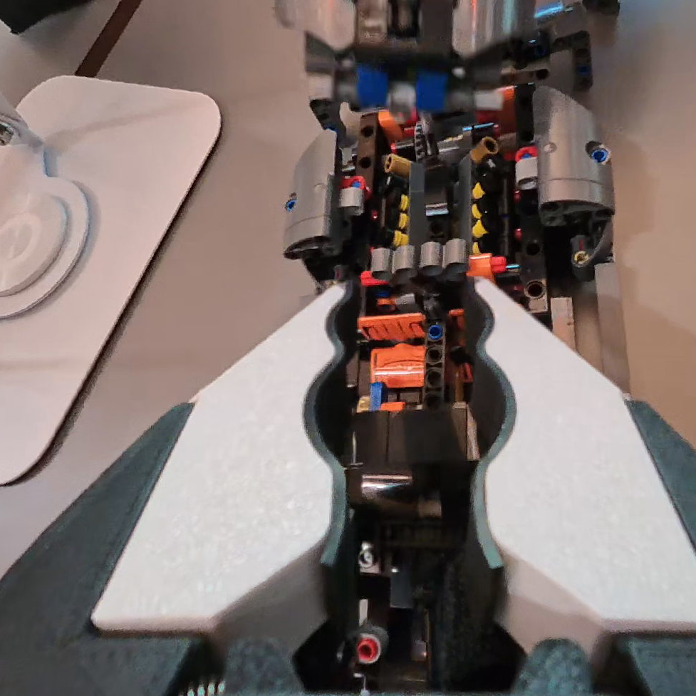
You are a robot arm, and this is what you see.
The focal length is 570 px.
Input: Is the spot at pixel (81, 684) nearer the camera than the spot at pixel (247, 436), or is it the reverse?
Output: The spot at pixel (81, 684).
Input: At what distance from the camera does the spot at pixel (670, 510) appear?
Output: 7.0 cm.
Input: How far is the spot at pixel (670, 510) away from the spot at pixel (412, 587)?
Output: 10.8 cm.
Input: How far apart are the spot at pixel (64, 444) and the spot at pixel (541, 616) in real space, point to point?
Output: 26.4 cm.
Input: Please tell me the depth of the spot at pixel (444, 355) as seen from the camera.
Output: 18.5 cm.
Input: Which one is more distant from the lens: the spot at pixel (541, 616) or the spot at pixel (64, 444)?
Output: The spot at pixel (64, 444).
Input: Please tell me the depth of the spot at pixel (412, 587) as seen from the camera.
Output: 16.5 cm.
